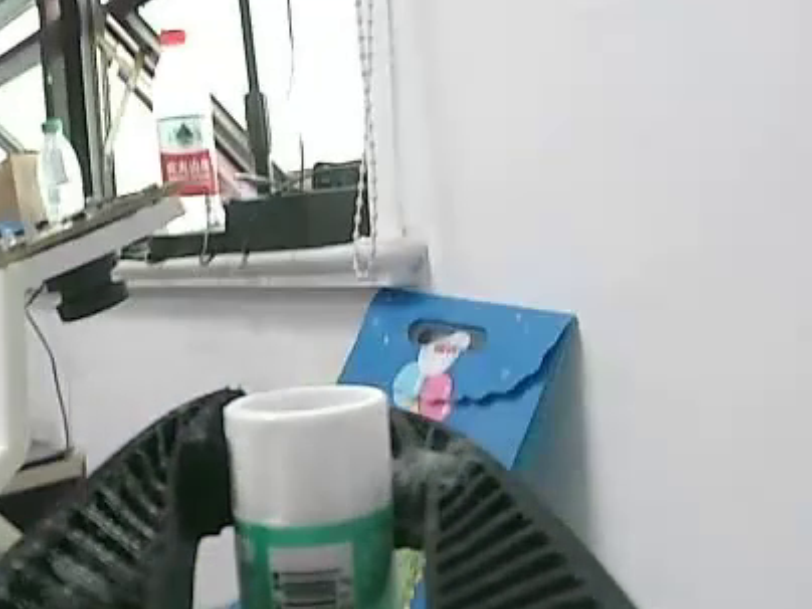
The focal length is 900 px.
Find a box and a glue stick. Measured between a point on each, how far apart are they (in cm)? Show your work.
Box: pixel (13, 179), depth ≈ 147.6 cm
Glue stick: pixel (308, 447), depth ≈ 10.8 cm
Difference across the image ≈ 58.2 cm
Depth difference = 147.6 - 10.8 = 136.8 cm
Straight-line distance = sqrt(difference across the image^2 + depth difference^2) = sqrt(58.2^2 + 136.8^2) = 148.7 cm
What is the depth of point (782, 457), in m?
0.484
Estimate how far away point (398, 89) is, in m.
0.701
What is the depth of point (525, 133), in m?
0.607
